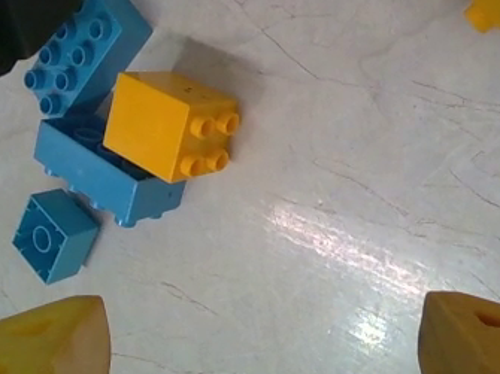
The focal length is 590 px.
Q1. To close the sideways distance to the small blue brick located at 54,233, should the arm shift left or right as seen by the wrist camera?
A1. left

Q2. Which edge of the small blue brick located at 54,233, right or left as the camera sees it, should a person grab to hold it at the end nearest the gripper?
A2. right

